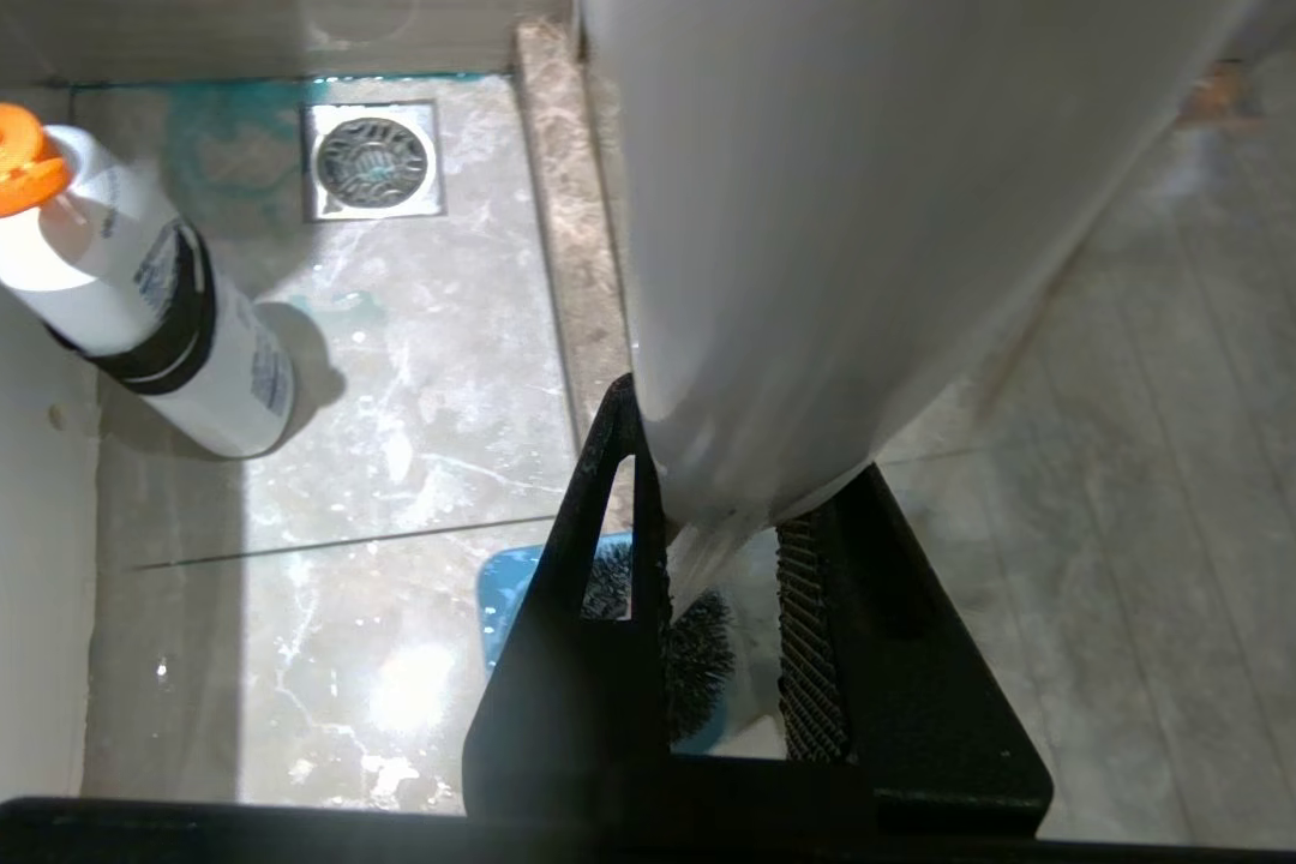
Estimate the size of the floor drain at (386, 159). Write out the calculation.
Physical span ≈ 9.3 cm
Edge pixels: (308, 163), (436, 157)
Span in the image = √((436 - 308)² + (163 - 157)²) = 128 px
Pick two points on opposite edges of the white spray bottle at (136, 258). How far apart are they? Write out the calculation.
Physical span ≈ 7.2 cm
Edge pixels: (58, 338), (179, 215)
Span in the image = √((179 - 58)² + (338 - 215)²) = 173 px
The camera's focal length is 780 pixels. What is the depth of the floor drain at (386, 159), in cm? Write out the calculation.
Distance = focal length × physical span / span in the image = 780 × 9.3 / 128 = 56.7 cm
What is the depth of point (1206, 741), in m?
0.533
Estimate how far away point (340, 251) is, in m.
0.553
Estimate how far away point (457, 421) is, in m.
0.532
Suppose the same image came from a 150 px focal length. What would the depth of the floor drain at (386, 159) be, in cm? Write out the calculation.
Distance = focal length × physical span / span in the image = 150 × 9.3 / 128 = 10.9 cm
